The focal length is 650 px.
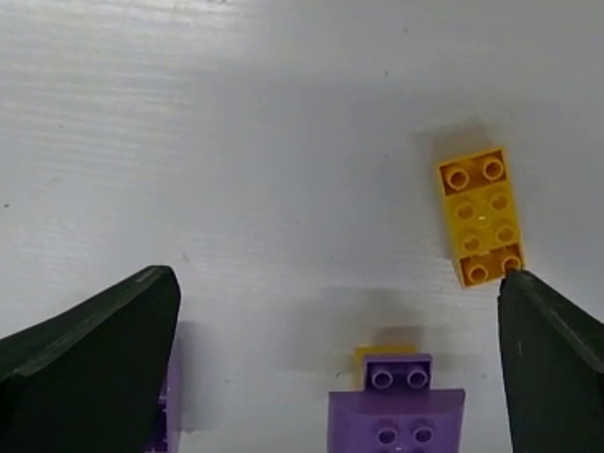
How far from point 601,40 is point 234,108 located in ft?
0.554

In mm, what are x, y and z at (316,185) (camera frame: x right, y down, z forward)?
(7, -19, 304)

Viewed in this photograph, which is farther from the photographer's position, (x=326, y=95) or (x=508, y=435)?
(x=508, y=435)

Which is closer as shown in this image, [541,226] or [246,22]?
[246,22]

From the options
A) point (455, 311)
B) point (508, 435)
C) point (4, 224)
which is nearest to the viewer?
point (4, 224)

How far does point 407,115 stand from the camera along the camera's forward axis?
0.964 ft

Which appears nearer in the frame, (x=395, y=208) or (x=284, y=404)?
(x=395, y=208)

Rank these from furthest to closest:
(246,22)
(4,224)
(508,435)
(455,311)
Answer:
(508,435) > (455,311) > (4,224) > (246,22)

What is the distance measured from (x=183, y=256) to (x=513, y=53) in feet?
0.587

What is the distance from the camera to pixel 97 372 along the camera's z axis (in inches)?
4.44

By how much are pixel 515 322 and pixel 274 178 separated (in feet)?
0.631

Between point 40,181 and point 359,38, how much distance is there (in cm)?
15.5

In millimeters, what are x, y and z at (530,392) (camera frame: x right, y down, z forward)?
(39, 29, 110)

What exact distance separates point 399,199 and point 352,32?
8.0 cm

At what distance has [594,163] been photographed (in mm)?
304

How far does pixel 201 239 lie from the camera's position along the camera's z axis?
0.311 metres

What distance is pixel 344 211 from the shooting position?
30.8 cm

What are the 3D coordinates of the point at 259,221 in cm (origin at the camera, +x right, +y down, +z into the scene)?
(-1.9, -0.3, 30.9)

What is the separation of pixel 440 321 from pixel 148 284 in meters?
0.222

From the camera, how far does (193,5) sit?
27.5 centimetres

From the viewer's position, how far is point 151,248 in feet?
1.022

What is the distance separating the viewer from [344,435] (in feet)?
0.950

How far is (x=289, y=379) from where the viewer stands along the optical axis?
339mm
